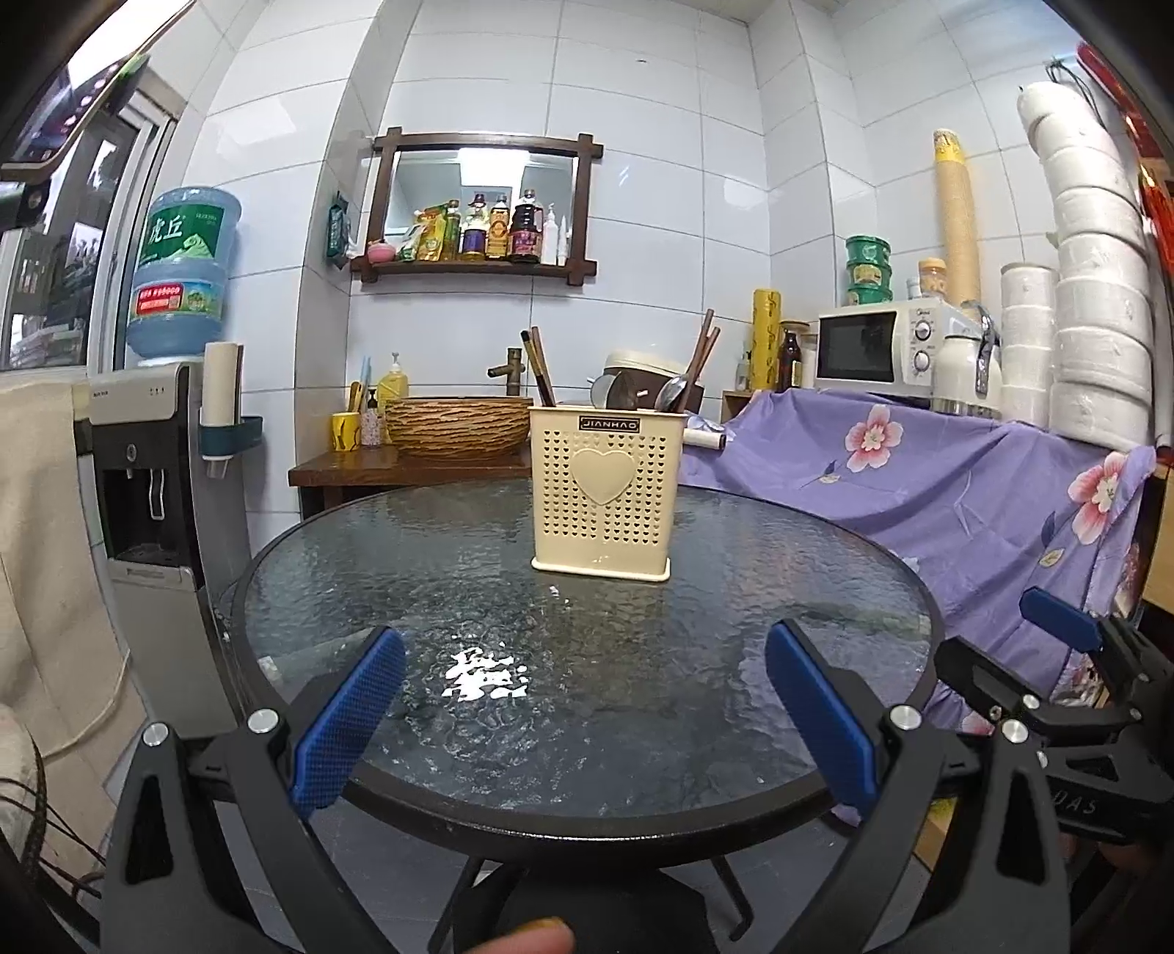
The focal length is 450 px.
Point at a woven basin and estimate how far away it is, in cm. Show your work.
Location: (459, 426)
Opposite edges: (457, 398), (459, 459)
Size in pixels = √((459 − 457)² + (459 − 398)²) = 61 px
Real size ≈ 14.0 cm
Depth = focal length × real size / size in pixels = 450 × 14.0 / 61 = 103.3 cm
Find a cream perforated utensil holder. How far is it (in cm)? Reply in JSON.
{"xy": [604, 494], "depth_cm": 40.9}
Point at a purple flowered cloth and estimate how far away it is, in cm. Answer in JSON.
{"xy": [954, 485], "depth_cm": 61.7}
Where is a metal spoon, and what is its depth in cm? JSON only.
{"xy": [670, 393], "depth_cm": 43.7}
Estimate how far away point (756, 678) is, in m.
0.268
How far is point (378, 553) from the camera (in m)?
0.455
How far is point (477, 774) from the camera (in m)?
0.183
